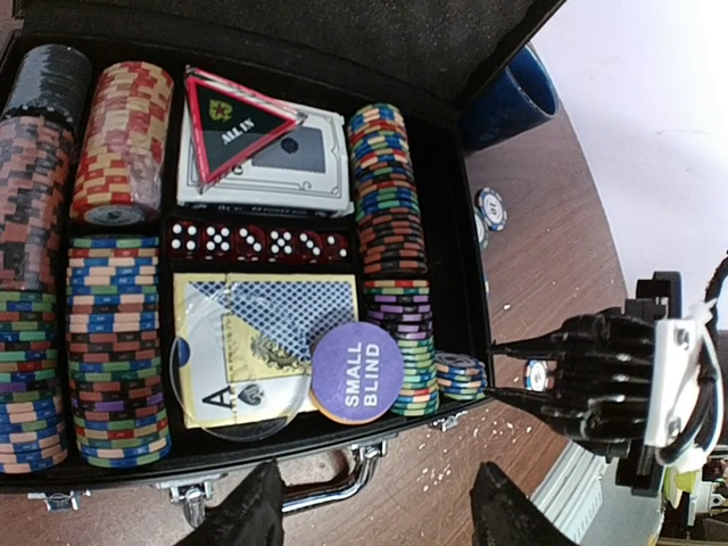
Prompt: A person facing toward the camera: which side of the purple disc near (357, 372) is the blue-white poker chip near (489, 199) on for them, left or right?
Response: left

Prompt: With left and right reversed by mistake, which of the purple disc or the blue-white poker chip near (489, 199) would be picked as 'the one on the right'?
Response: the purple disc

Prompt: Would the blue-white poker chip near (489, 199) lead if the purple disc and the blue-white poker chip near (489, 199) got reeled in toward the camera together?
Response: no

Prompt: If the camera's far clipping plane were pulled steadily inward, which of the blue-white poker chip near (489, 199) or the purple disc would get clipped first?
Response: the blue-white poker chip

